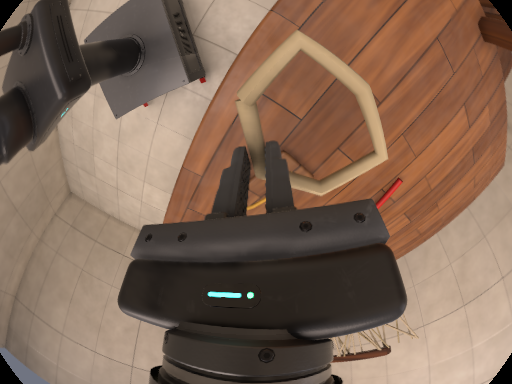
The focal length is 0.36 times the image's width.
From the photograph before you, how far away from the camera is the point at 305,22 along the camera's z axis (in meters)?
0.17

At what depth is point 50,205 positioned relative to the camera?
1.12 meters

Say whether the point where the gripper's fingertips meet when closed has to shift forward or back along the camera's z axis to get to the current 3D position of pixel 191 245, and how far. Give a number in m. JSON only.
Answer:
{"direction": "back", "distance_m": 0.084}

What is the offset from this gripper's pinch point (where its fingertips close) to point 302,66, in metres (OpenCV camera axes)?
(0.065, -0.148, 0.062)

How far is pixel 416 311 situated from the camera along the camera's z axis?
88.1 cm

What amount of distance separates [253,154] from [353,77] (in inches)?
3.89

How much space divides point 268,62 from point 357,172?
11.9cm

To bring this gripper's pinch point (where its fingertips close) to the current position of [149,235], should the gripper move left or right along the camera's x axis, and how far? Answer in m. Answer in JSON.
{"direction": "left", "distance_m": 0.053}

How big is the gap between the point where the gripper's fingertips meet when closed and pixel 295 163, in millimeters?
183

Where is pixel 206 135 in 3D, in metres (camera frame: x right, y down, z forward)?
(-0.086, -0.098, 0.299)

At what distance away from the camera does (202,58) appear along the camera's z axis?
2.471 ft

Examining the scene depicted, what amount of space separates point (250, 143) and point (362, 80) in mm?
101

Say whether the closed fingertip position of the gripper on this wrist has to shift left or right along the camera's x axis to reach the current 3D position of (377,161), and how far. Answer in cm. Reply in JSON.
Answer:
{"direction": "right", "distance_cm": 10.7}

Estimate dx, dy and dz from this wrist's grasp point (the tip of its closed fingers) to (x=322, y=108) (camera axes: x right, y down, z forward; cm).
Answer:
(10.4, -10.1, 10.5)

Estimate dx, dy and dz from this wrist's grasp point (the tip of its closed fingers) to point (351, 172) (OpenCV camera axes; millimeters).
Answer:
(86, 14, 0)

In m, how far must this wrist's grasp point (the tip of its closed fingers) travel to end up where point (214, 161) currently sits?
0.20

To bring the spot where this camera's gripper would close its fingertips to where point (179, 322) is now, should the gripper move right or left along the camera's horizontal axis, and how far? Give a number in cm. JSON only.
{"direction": "left", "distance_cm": 2.6}

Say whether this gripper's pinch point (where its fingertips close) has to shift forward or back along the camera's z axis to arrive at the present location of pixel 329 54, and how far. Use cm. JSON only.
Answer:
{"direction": "back", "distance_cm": 6.1}

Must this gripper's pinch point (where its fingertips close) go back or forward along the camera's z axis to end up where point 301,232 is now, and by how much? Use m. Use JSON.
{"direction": "back", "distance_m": 0.090}

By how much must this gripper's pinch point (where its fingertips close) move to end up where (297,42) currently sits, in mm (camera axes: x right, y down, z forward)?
(25, -62, -65)
